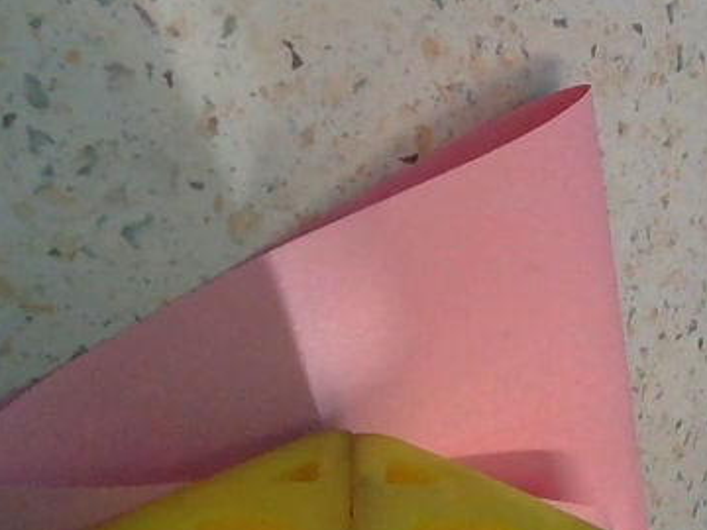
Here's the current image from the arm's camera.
is the pink paper located at column 458, row 297 nearer to camera compared to the spot at column 189, row 95
(yes/no) Answer: no
Which is nearer in depth, the spot at column 311, row 69 or the spot at column 531, row 375? Answer in a sentence. Answer: Comparing how far the spot at column 311, row 69 and the spot at column 531, row 375 are from the camera, the nearer is the spot at column 311, row 69.
closer one? the spot at column 268, row 81 / the spot at column 440, row 344
Answer in a sentence. Answer: Comparing the spot at column 268, row 81 and the spot at column 440, row 344, the smaller distance from the camera belongs to the spot at column 268, row 81.
Of the spot at column 81, row 497 and the spot at column 381, row 434, which has the smaller depth? Answer in a sentence. Answer: In this photo, of the spot at column 81, row 497 and the spot at column 381, row 434, the one closer to the camera is the spot at column 81, row 497.
